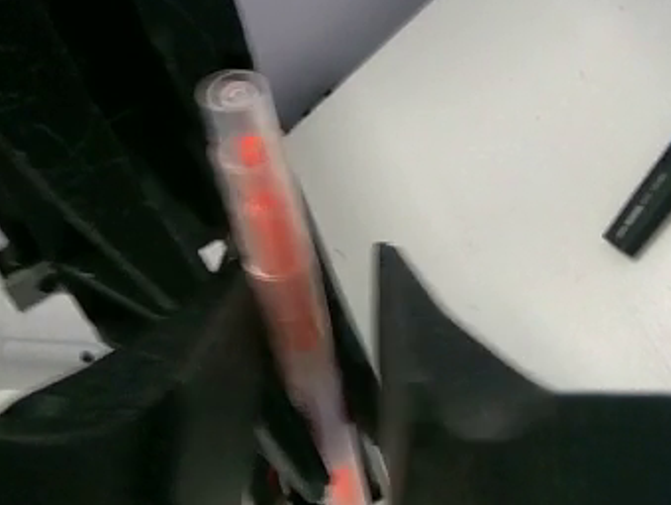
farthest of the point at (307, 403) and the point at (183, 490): the point at (307, 403)
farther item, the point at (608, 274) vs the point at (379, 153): the point at (379, 153)
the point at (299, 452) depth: 15 centimeters
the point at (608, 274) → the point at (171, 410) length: 45 centimeters
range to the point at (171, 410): 8 centimeters
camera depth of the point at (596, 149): 52 centimeters
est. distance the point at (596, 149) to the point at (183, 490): 49 centimeters
